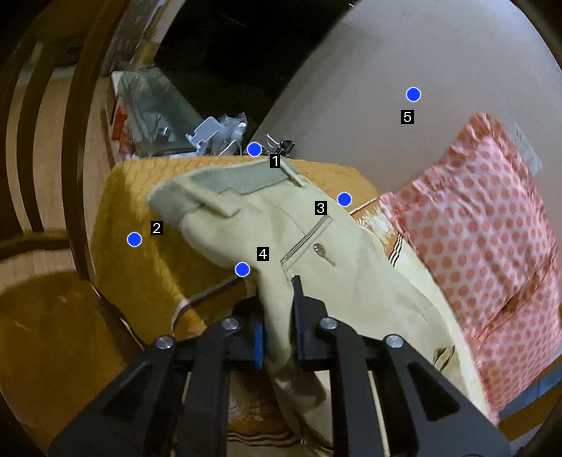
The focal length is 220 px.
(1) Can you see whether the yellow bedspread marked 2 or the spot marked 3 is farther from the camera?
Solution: The spot marked 3.
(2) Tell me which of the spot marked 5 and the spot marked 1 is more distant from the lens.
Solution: The spot marked 1.
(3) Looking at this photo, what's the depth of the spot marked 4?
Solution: 98 millimeters.
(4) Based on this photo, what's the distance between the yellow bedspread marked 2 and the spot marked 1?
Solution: 631 millimeters.
